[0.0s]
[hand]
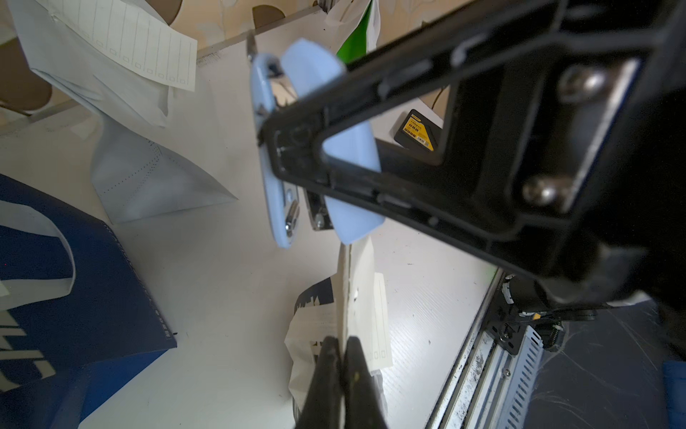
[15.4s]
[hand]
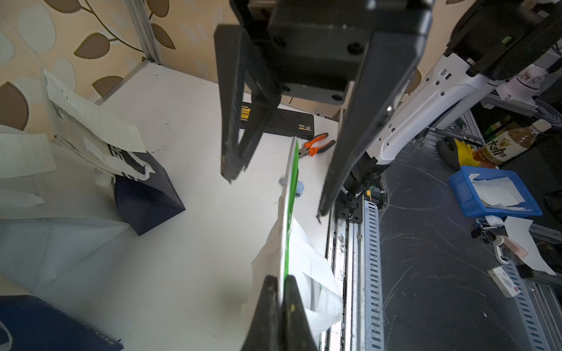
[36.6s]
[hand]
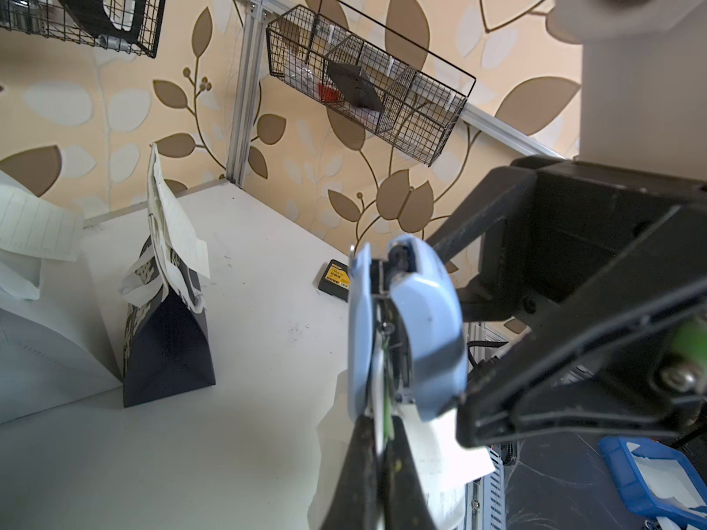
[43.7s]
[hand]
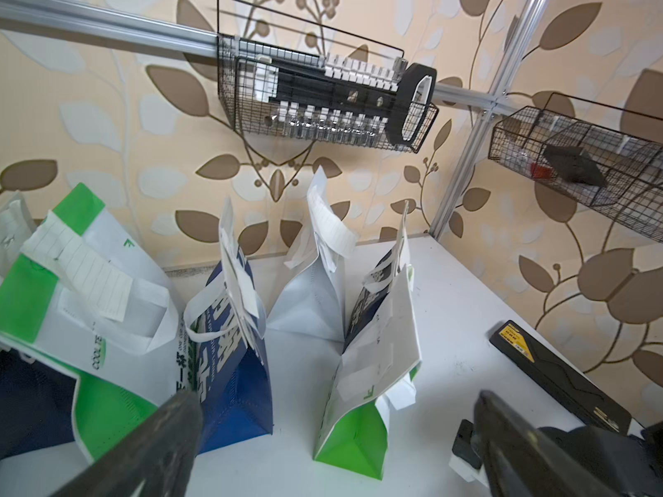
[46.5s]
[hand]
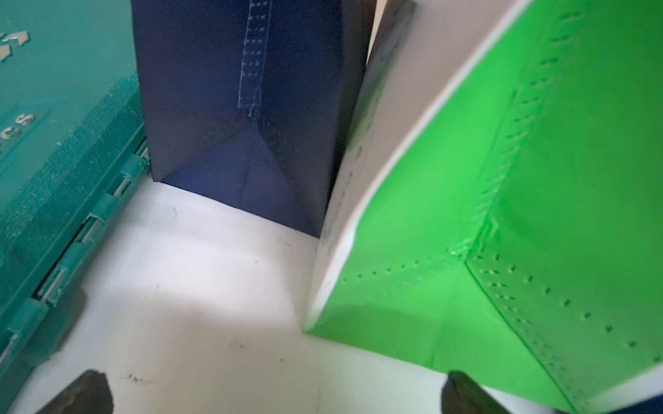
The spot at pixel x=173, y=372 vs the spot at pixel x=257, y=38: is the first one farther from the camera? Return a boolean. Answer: true
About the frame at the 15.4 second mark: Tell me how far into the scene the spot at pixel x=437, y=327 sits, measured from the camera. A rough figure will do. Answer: 40 centimetres
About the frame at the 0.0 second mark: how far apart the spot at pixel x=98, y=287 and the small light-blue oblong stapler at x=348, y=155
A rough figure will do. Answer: 30 centimetres
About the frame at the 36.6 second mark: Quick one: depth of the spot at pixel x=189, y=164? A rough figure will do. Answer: 74 centimetres
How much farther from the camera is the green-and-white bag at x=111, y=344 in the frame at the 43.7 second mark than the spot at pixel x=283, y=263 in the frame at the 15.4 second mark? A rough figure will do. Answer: 19 centimetres
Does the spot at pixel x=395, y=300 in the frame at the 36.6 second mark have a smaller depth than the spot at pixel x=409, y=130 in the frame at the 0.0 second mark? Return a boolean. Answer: true
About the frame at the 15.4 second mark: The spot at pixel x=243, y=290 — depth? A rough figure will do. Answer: 39 centimetres
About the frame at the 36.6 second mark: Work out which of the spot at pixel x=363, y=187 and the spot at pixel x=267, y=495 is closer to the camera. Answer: the spot at pixel x=267, y=495
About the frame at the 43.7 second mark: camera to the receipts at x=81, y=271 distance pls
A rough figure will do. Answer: 28 centimetres
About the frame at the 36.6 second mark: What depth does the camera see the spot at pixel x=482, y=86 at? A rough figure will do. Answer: 57 centimetres
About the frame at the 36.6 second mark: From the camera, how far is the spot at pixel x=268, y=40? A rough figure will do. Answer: 55 centimetres
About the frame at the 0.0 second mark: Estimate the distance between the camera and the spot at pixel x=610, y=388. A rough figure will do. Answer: 43 centimetres
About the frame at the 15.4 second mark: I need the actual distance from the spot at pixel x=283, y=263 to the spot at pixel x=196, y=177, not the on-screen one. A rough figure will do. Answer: 45 centimetres
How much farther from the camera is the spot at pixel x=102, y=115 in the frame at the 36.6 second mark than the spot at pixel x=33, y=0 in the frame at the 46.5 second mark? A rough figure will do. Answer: 36 centimetres
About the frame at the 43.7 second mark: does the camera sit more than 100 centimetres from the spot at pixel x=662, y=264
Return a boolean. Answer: false
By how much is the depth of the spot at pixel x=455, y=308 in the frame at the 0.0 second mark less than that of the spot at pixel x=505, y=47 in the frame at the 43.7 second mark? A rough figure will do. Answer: 29 centimetres
